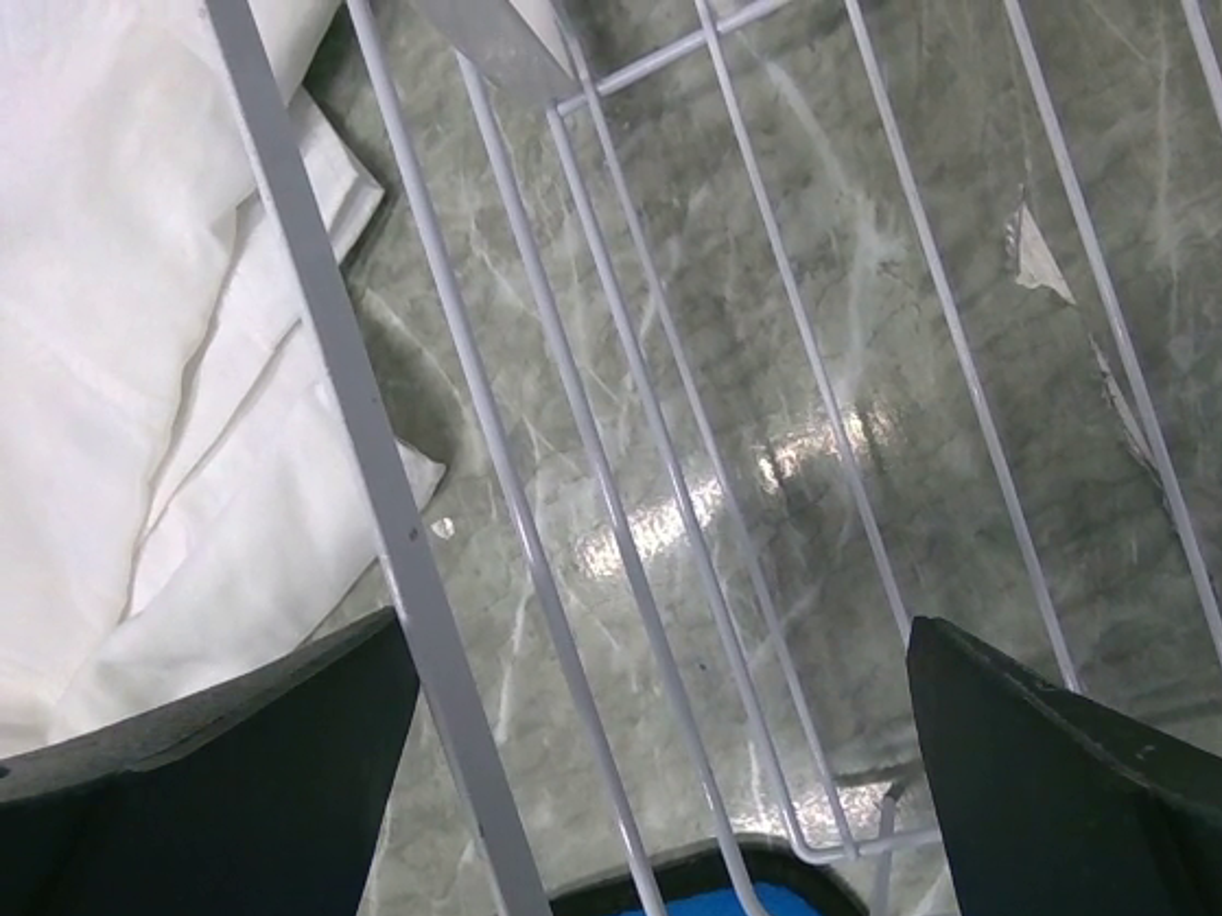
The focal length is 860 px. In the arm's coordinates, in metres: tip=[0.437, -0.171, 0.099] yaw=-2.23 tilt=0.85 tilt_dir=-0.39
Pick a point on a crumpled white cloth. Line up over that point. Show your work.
Crumpled white cloth: at (132, 329)
Where the gripper would land: (765, 576)
Error right in the picture ~ -0.188 m
Error up in the picture ~ 0.068 m
Picture right, in the arm's axes = (cos(yaw), sin(yaw)) = (cos(-2.23), sin(-2.23)) = (-0.612, -0.790)
Picture up, in the arm's axes = (-sin(yaw), cos(yaw)) = (0.790, -0.612)
Move = error right * picture right + error up * picture up = -0.188 * (-0.612, -0.790) + 0.068 * (0.790, -0.612) = (0.169, 0.107) m
New position = tip + move = (0.437, -0.171) + (0.169, 0.107) = (0.606, -0.064) m
Distance to move = sqrt(0.169**2 + 0.107**2) = 0.200 m
Lined up before moving (within 0.02 m)? 0.200 >= 0.02, so no
